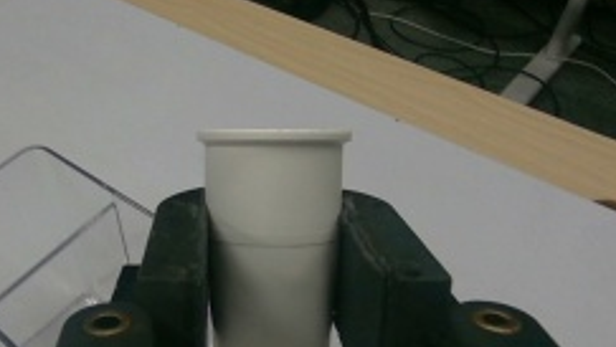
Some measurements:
Give a pixel on a white tube, and its distance along the optical axis in centimetres. (x=269, y=282), 8.9 centimeters
